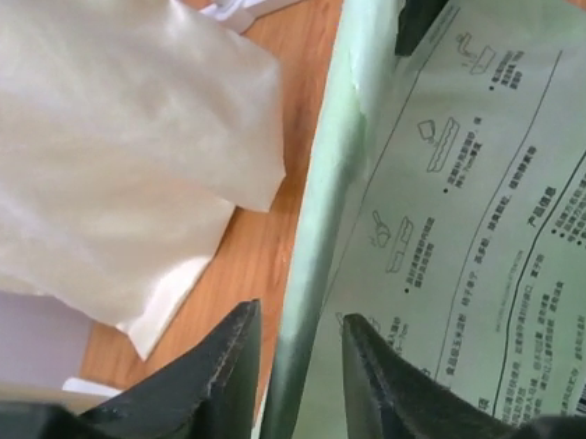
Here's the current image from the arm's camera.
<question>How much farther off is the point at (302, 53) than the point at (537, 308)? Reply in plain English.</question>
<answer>Estimated 341 millimeters.</answer>
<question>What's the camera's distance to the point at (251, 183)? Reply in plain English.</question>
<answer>The depth is 434 millimeters.</answer>
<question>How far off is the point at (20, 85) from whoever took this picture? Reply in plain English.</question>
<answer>Close to 353 millimeters.</answer>
